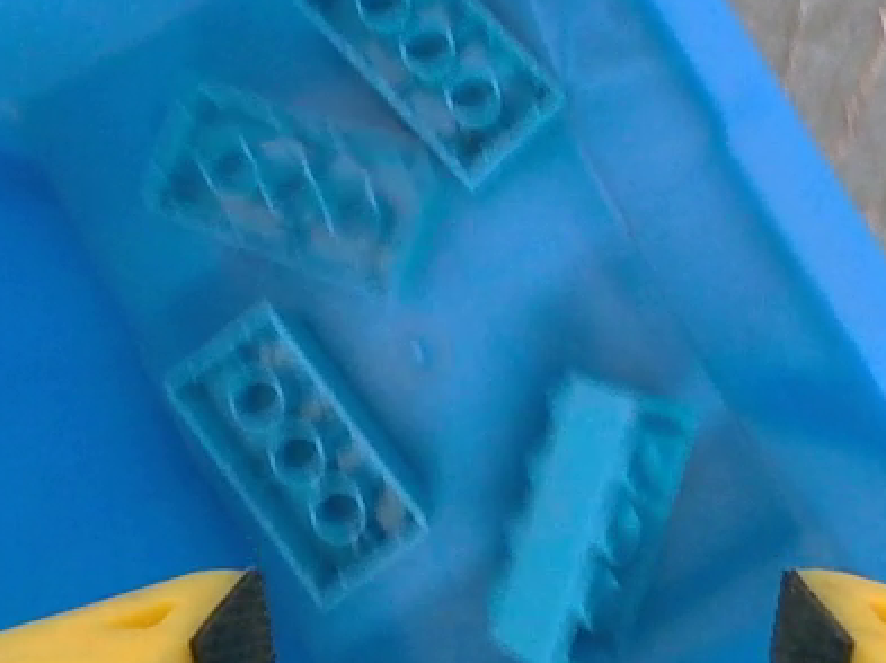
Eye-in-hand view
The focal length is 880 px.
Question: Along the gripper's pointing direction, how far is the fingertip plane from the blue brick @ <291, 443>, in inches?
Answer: 4.3 in.

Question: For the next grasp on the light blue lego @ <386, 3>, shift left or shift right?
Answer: Left.

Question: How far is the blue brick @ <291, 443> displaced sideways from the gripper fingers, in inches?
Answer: Left: 2.2 in.

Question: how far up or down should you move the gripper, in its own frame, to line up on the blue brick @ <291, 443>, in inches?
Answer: Down: 2.3 in.

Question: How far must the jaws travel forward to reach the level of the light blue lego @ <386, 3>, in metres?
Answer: 0.154 m.

